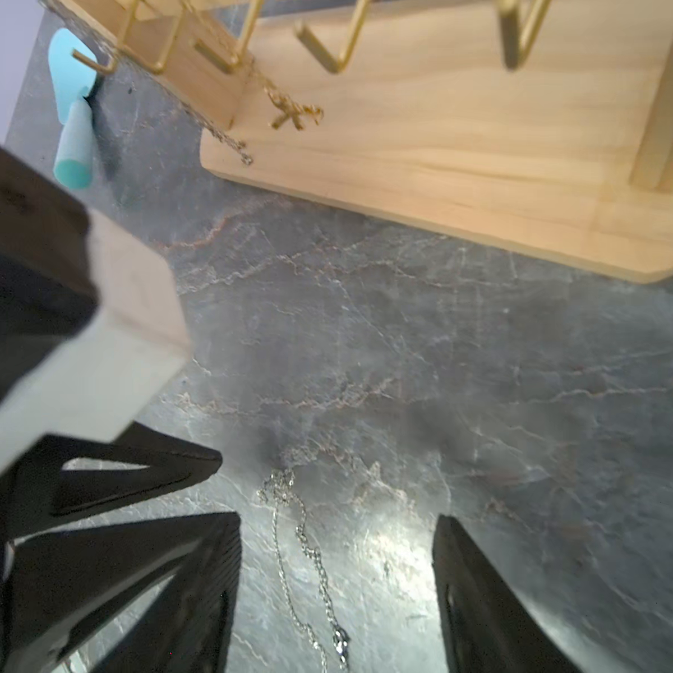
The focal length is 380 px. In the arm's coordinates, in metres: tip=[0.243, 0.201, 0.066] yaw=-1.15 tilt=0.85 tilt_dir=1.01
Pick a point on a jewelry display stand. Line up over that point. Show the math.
Jewelry display stand: pixel (570, 132)
Spot straight below the gripper: (416, 499)
Gap right in the image ≈ 0.063 m
Gap up in the image ≈ 0.115 m
Image right, in the arm's axes = (cos(yaw), sin(yaw)) = (cos(-1.15), sin(-1.15)) = (0.408, -0.913)
Image up, in the arm's axes = (-sin(yaw), cos(yaw)) = (0.913, 0.408)
Move = gap right × image right + gap up × image up = 0.063 × (0.408, -0.913) + 0.115 × (0.913, 0.408) = (0.131, -0.011) m
Goal = tip + move = (0.243, 0.201) + (0.131, -0.011) = (0.374, 0.190) m
Distance to move = √(0.131² + (-0.011)²) = 0.131 m
Lined up already (within 0.02 m)? 0.131 ≥ 0.02, so no
